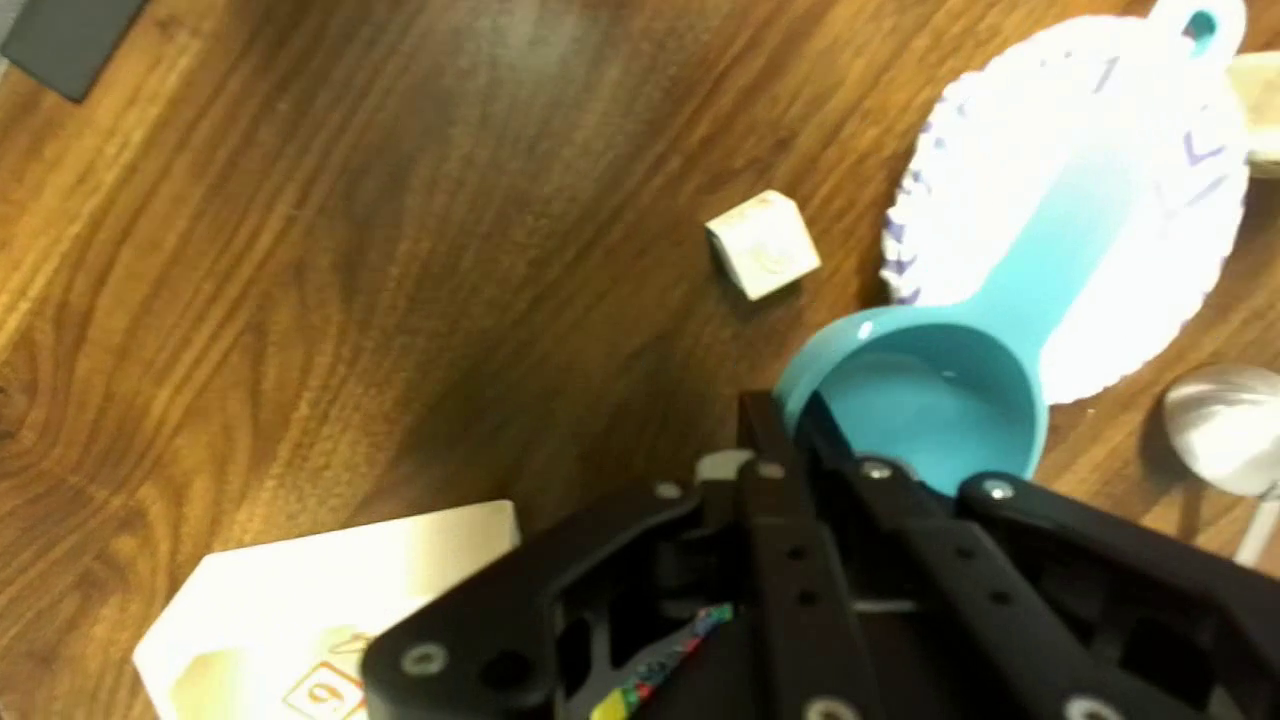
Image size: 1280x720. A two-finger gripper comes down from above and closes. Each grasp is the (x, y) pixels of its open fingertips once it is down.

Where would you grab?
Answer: [[696, 269], [814, 209]]

